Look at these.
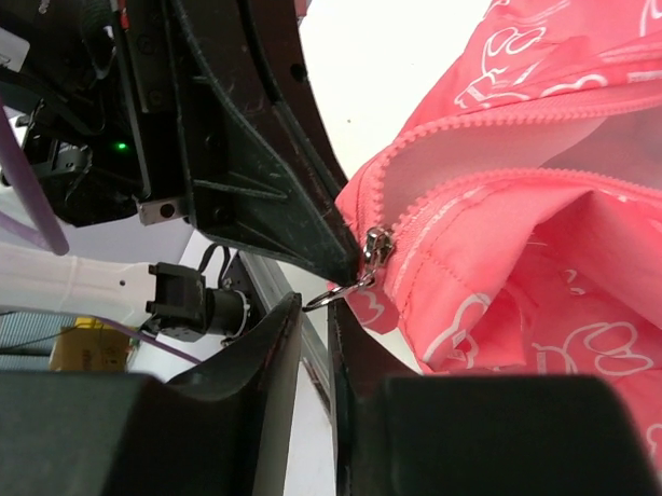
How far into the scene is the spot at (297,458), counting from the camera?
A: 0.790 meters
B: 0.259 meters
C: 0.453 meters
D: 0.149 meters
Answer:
C
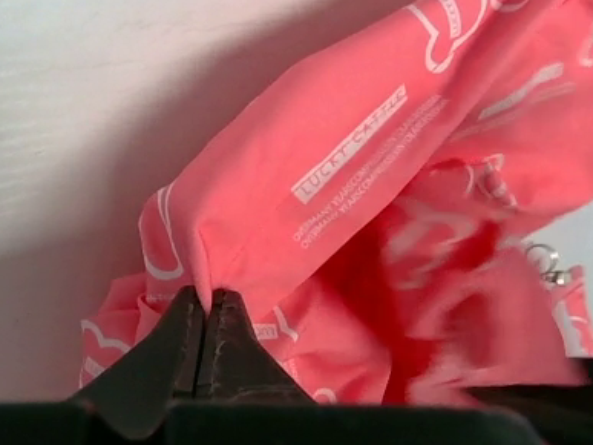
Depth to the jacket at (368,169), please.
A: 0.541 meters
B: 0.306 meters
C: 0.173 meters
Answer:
C
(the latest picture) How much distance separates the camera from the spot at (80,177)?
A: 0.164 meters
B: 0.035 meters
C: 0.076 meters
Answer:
A
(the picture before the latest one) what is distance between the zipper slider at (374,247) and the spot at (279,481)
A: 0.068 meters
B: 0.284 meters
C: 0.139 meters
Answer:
A
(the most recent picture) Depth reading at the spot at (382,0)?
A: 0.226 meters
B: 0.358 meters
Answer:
A
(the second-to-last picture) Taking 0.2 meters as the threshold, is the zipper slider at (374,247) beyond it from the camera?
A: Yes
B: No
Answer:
B
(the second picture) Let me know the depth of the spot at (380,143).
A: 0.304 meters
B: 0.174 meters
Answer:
B
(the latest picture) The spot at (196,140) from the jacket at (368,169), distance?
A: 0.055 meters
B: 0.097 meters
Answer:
A
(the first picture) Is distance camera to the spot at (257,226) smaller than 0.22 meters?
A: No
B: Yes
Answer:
B
